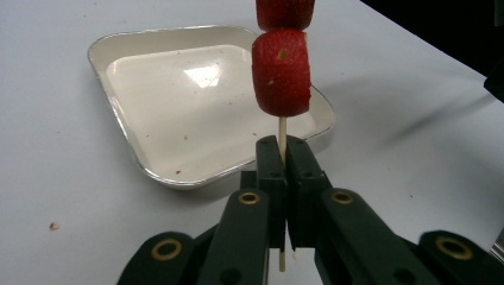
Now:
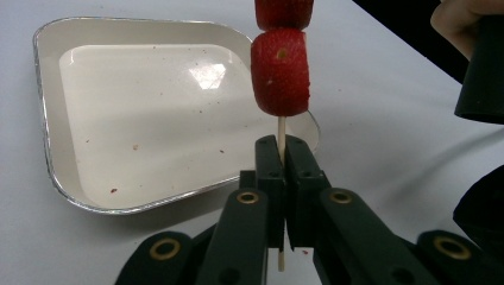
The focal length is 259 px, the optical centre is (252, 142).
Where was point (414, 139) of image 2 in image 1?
[412, 110]
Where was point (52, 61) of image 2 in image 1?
[102, 73]
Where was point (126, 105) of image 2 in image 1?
[169, 104]
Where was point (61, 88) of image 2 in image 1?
[115, 95]
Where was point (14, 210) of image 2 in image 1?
[109, 192]
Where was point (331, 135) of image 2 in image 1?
[340, 113]
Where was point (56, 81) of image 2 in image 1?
[110, 90]
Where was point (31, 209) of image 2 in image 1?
[121, 191]
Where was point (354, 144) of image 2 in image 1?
[362, 118]
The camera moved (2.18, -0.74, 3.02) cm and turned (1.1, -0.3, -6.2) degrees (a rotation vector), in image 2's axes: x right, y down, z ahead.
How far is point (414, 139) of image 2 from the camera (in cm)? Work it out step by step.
In image 1: (412, 110)
Lens distortion: small
Without the rotation = (412, 110) rotated by (-1.1, 0.3, 6.2) degrees = (416, 132)
Disparity in y = 132 − 139 = -7 px, too small to triangulate
Depth by eye ≈ 23.9 cm
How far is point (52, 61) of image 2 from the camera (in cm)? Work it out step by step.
In image 1: (102, 73)
Lens distortion: small
Without the rotation = (102, 73) rotated by (-1.1, 0.3, 6.2) degrees = (113, 63)
Disparity in x = 113 − 52 = 61 px
Pixels from centre = 113 − 252 = -139 px
Depth = (focal length × move right − pixels from centre × move ahead) / disparity = (259 × 2.18 − (-139) × 3.02) / 61 = (564.62 − (-419.78)) / 61 = 984.4 / 61 = 16.1 cm
